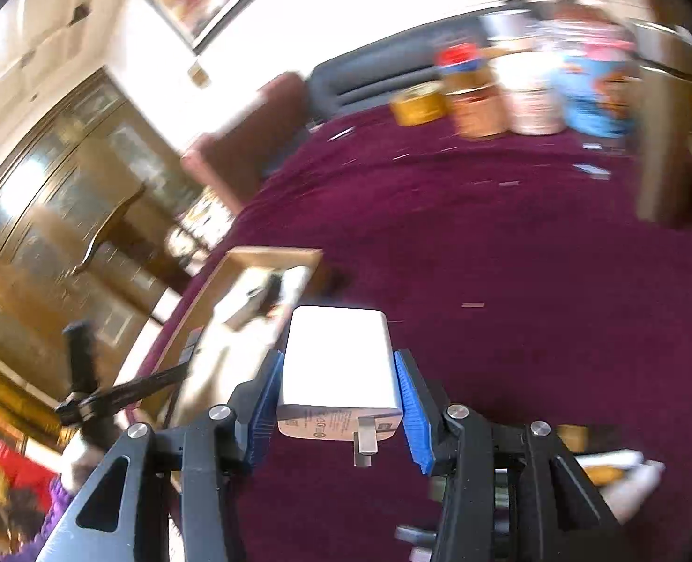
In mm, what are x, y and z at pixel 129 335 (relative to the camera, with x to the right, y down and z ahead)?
(-2256, 571, 2350)

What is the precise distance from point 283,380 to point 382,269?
0.720 ft

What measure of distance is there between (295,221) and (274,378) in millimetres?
387

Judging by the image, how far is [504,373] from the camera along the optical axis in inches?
7.06

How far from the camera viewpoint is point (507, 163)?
0.983ft

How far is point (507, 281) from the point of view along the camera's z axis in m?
0.221

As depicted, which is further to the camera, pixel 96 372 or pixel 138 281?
pixel 138 281

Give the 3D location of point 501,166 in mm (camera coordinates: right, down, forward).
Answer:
(194, -141, 301)

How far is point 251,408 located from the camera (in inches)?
2.98

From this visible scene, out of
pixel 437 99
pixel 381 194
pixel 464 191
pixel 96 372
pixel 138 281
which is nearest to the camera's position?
pixel 96 372

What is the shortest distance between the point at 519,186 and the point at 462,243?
0.107m

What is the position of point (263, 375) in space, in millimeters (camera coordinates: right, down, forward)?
(-28, 33, 93)

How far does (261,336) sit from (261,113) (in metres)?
1.499

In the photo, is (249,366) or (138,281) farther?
(138,281)

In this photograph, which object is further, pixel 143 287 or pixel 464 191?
pixel 143 287

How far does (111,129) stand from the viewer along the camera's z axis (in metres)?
1.989

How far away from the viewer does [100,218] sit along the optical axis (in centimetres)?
207.3

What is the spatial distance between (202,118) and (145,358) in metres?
2.613

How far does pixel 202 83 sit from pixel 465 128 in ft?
8.166

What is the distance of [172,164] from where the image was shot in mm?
2653

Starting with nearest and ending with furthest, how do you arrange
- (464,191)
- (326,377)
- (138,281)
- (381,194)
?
(326,377)
(464,191)
(381,194)
(138,281)

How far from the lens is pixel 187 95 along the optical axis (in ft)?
6.465

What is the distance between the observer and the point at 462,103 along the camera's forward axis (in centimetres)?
32.6
